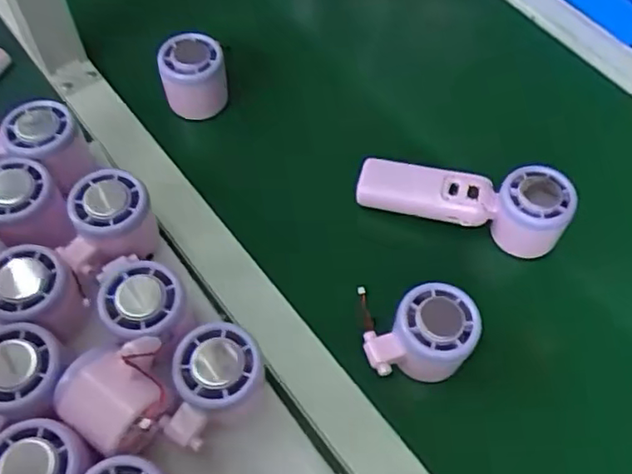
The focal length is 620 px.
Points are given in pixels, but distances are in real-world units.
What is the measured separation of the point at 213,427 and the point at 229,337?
7.0 cm

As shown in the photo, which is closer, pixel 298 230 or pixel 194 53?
pixel 194 53

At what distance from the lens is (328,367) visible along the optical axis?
0.46m

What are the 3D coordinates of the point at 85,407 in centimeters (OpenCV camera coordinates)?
(-14.2, 10.5, 38.3)

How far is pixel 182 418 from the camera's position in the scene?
0.39m

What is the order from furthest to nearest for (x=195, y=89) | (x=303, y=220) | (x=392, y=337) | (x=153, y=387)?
(x=303, y=220) → (x=195, y=89) → (x=392, y=337) → (x=153, y=387)

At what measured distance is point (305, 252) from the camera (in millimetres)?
698

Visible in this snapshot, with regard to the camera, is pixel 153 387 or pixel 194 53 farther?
pixel 194 53

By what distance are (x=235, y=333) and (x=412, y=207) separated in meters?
0.19

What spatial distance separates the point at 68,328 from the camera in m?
0.43

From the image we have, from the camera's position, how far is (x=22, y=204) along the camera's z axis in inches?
17.40

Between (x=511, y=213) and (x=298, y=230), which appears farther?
(x=298, y=230)

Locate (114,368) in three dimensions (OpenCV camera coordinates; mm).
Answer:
(-125, 82, 388)

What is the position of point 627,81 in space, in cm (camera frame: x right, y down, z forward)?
(31.5, -15.7, 62.9)

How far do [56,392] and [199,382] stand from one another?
0.294 feet

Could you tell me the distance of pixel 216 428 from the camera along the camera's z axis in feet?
1.37

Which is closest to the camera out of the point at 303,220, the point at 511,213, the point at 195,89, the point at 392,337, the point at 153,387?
the point at 153,387

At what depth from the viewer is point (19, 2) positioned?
535mm

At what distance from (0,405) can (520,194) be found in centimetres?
38.9

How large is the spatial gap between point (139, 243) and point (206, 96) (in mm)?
163

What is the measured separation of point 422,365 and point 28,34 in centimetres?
44.8

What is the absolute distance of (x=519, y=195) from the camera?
1.591 ft

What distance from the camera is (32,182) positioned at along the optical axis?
45.1 cm
